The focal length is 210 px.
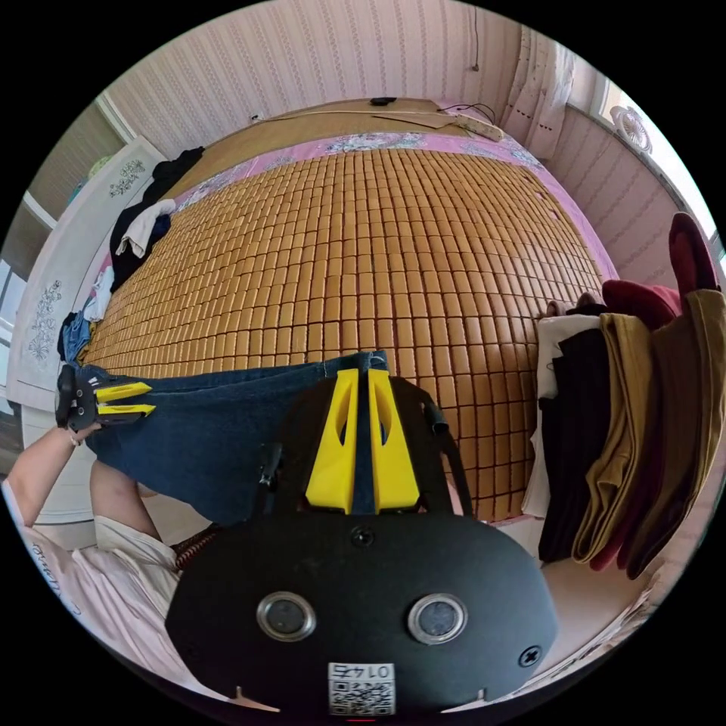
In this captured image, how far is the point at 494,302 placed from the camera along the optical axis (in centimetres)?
24.9

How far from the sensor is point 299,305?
0.27 m

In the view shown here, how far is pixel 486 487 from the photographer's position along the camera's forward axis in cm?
20.0

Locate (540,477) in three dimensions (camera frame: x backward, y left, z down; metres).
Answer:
(-0.158, -0.183, 0.112)

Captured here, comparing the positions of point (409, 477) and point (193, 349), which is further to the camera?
point (193, 349)

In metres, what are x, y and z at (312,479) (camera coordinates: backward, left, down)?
(-0.063, 0.018, 0.036)

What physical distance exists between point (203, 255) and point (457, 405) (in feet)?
1.83

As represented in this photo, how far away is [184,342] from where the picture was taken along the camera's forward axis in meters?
0.29

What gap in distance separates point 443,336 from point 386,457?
207 mm

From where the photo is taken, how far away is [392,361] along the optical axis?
0.805ft

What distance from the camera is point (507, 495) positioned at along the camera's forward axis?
0.19 m

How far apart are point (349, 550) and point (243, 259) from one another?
42.5cm

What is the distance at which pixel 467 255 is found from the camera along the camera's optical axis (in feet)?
0.89

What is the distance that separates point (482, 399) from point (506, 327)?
0.343 ft

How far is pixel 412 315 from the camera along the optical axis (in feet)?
0.83

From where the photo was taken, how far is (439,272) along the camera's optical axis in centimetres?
26.6

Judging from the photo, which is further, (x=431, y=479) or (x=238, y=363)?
(x=238, y=363)

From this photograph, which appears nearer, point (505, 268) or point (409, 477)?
point (409, 477)

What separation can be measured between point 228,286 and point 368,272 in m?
0.24

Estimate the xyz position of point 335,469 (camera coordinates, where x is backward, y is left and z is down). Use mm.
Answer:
(-67, 11, 33)

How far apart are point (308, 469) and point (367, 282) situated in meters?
0.26
